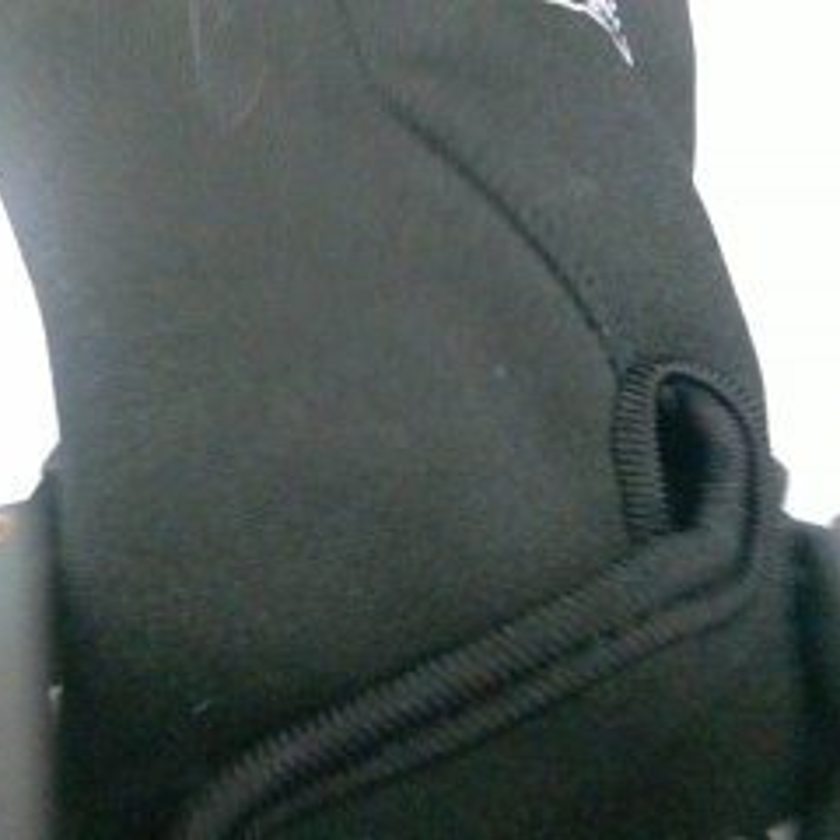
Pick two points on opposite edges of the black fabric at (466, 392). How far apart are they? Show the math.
Actual size ≈ 8.1 cm
Edges: (52, 462), (746, 346)
Size in pixels = √((746 - 52)² + (462 - 346)²) = 704 px
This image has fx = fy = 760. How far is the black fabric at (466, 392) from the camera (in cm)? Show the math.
Depth = focal length · actual size / size in pixels = 760 · 8.1 / 704 = 8.7 cm
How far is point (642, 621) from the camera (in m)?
0.07
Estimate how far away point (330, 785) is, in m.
0.07
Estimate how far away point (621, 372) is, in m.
0.08
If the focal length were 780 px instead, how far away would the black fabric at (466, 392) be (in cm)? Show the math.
Depth = focal length · actual size / size in pixels = 780 · 8.1 / 704 = 9.0 cm
